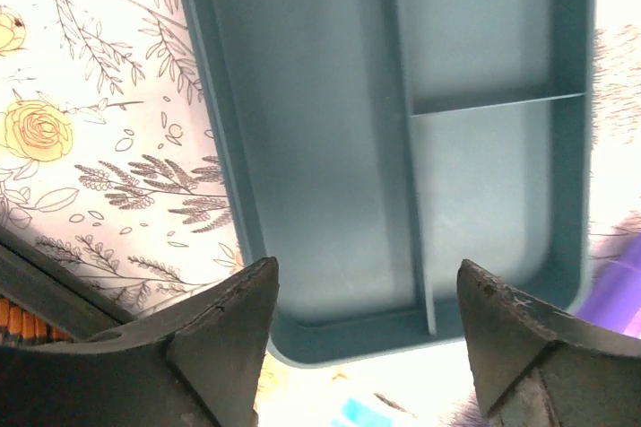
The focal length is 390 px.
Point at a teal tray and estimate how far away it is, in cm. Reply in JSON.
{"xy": [398, 106], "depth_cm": 17.9}
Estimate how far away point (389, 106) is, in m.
0.179
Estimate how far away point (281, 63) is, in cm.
16.9
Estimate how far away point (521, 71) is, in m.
0.181
